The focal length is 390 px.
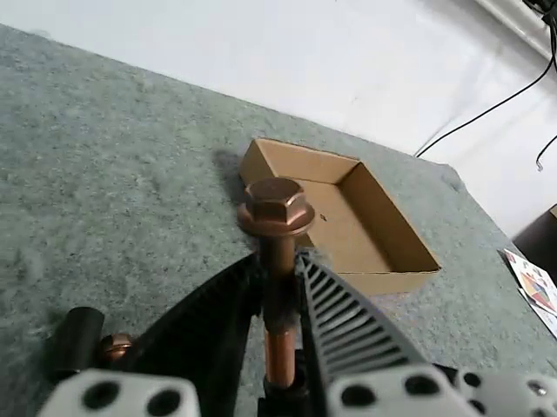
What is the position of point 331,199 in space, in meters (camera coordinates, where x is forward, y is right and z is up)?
(0.423, 0.057, 0.010)

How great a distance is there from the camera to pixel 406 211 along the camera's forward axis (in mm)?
506

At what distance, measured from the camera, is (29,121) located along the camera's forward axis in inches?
11.13

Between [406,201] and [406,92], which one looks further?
[406,92]

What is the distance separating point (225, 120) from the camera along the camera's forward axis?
43.6 cm

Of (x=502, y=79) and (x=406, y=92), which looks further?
(x=502, y=79)

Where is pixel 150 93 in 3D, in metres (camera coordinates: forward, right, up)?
(0.394, -0.129, 0.115)

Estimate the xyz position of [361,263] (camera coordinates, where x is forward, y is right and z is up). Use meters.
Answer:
(0.366, 0.078, -0.052)

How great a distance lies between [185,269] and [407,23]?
438mm

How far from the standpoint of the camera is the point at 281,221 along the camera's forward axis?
0.103m

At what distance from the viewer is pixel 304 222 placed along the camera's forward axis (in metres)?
0.106

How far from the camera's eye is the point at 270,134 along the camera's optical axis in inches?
18.45

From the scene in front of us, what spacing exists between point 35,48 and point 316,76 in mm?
315

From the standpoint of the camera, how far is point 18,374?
0.171 meters

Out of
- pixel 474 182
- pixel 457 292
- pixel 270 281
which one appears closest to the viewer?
pixel 270 281

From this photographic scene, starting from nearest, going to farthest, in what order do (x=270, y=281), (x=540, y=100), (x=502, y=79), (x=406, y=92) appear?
(x=270, y=281) → (x=406, y=92) → (x=502, y=79) → (x=540, y=100)

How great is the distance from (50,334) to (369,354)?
16.9cm

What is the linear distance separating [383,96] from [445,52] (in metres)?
0.104

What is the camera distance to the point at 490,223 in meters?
0.641

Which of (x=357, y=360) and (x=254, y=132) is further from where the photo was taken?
(x=254, y=132)

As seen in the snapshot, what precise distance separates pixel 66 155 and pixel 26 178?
0.038m

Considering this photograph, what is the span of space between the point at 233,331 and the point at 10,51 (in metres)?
0.356

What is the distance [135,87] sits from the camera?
1.272 ft
